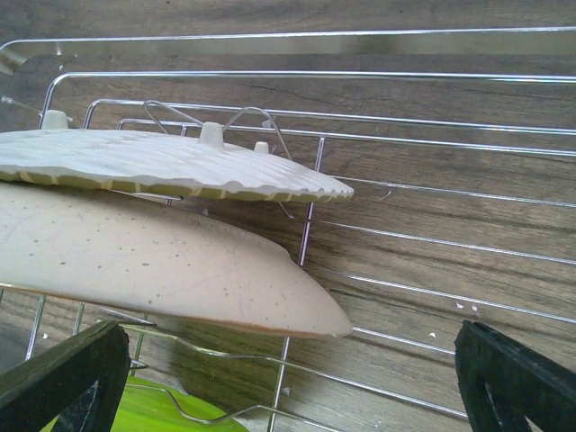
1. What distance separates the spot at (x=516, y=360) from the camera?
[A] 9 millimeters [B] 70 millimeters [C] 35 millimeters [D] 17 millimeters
B
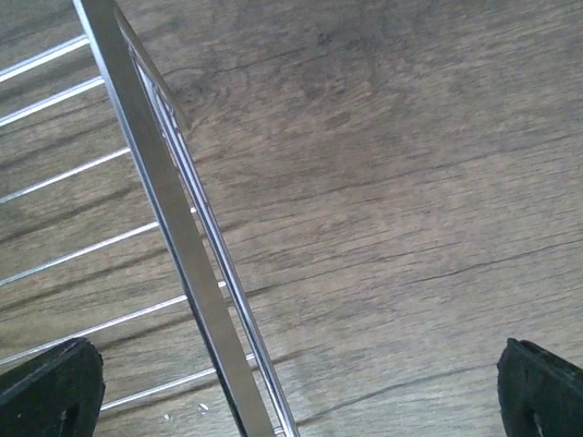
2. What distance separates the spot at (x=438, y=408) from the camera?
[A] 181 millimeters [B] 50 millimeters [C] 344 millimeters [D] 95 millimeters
A
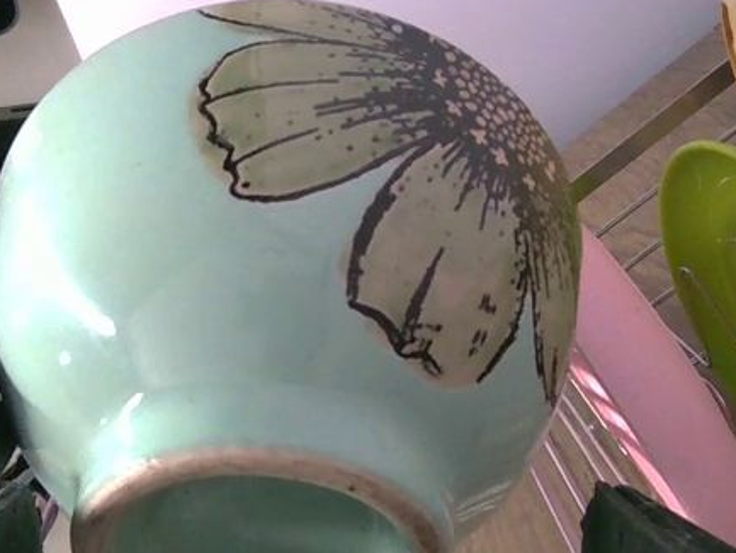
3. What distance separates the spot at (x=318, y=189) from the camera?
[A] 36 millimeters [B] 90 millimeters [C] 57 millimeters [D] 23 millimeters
B
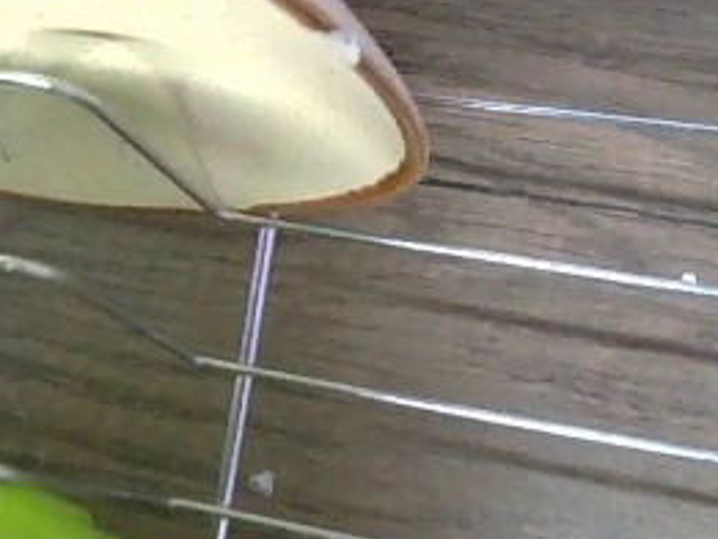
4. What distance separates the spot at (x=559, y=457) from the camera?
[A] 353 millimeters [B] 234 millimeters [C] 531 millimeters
B
